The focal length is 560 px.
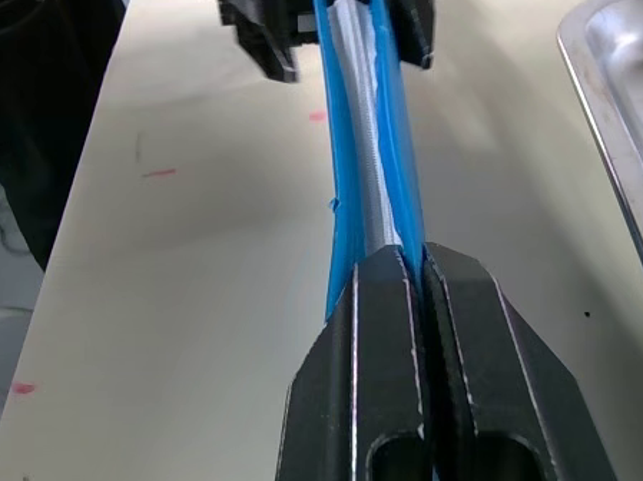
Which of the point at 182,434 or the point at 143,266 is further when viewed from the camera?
the point at 143,266

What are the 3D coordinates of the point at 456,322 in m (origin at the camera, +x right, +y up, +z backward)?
(0.017, -0.010, -0.068)

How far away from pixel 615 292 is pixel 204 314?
13.3 centimetres

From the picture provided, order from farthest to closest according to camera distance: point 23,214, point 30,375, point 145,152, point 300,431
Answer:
1. point 23,214
2. point 145,152
3. point 30,375
4. point 300,431

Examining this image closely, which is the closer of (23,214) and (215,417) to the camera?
(215,417)

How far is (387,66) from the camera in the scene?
0.152 m

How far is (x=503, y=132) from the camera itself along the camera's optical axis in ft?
0.738

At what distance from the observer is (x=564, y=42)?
24.8cm

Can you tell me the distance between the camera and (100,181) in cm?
27.1

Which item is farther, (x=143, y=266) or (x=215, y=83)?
(x=215, y=83)

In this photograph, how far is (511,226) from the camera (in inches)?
7.49

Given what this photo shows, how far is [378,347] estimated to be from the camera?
2.60 inches

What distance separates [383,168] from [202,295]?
10.1 centimetres

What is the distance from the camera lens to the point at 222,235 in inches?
8.77

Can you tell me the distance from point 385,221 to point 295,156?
0.137 metres

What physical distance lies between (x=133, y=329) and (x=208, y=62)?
187 mm

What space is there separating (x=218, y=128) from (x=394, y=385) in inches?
9.35

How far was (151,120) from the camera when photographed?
11.73 inches

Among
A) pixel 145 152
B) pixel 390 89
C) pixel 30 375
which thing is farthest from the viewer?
pixel 145 152

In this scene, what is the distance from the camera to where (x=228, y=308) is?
19.6 centimetres

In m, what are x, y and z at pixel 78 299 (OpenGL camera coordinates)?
(-0.092, -0.022, -0.218)

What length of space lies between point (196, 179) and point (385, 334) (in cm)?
20.0

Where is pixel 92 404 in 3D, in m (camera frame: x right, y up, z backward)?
(-0.072, -0.052, -0.183)
